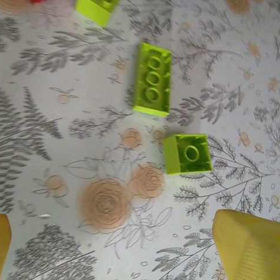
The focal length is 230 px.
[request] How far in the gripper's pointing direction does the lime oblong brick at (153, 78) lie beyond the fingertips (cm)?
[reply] Around 14.0 cm.
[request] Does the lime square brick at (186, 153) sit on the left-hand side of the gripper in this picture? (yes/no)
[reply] No.
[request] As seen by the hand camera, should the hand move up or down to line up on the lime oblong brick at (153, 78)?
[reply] Up.
